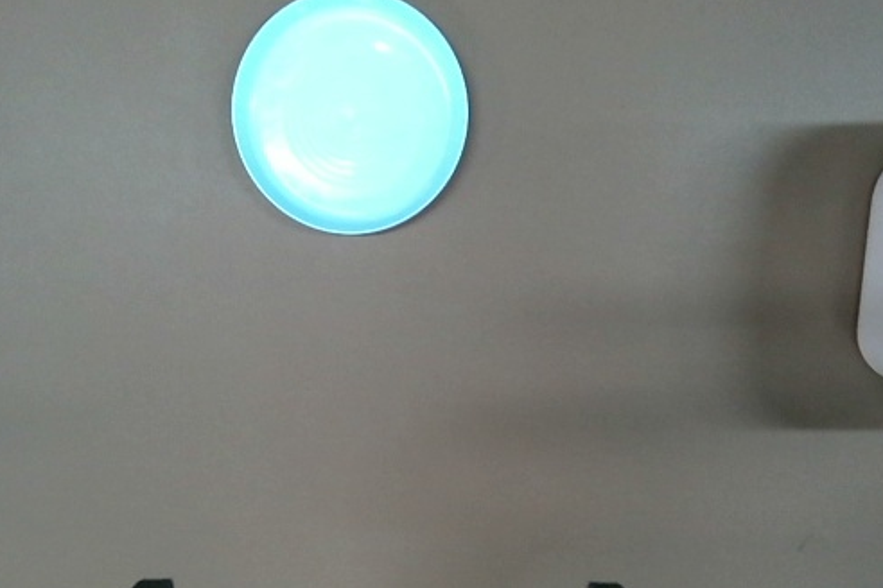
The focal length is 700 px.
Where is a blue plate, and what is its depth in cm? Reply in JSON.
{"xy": [349, 101], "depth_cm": 55.6}
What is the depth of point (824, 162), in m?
0.567
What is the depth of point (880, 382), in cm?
60.2
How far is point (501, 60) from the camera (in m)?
0.554
